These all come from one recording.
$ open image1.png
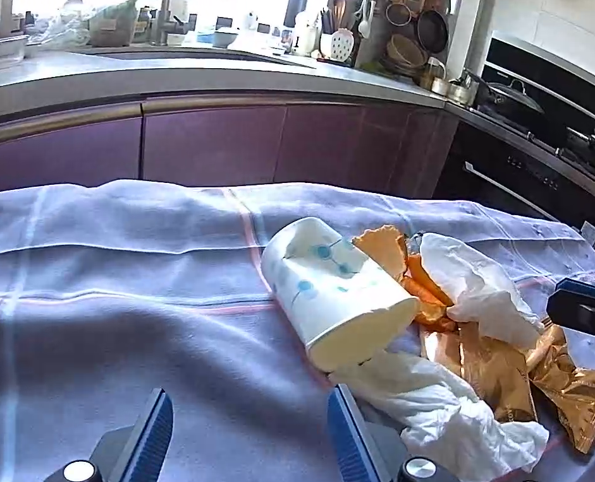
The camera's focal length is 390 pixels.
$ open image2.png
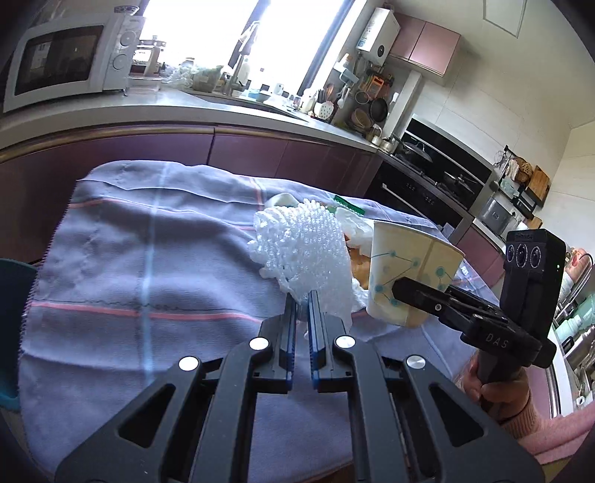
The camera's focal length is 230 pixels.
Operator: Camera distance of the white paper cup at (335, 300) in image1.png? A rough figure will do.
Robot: 193 mm or so.
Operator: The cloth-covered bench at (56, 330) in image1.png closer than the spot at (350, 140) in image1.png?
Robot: Yes.
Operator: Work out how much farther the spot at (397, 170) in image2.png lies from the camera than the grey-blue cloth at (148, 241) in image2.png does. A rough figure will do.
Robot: Depth difference is 1361 mm.
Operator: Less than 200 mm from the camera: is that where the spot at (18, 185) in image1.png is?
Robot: No.
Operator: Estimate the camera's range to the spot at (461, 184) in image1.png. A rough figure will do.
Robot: Around 1584 mm.
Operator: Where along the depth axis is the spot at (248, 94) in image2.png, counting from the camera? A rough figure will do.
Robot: 1112 mm or so.
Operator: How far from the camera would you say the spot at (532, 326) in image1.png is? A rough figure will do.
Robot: It's roughly 228 mm from the lens.
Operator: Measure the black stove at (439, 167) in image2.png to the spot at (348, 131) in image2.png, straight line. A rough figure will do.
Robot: It comes to 866 mm.
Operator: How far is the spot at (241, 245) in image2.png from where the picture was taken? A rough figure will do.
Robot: Depth: 265 mm.
